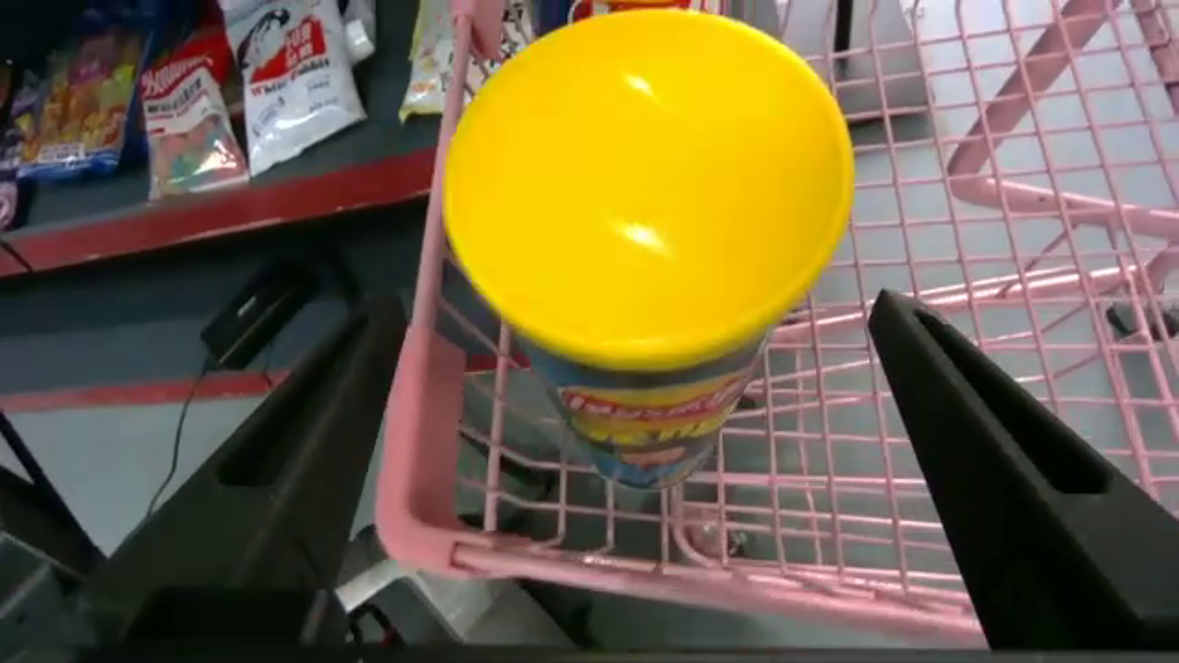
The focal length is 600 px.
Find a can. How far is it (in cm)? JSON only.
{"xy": [643, 203], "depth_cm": 9.5}
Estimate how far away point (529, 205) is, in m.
0.098
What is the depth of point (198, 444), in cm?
111.7
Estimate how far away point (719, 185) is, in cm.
9.4
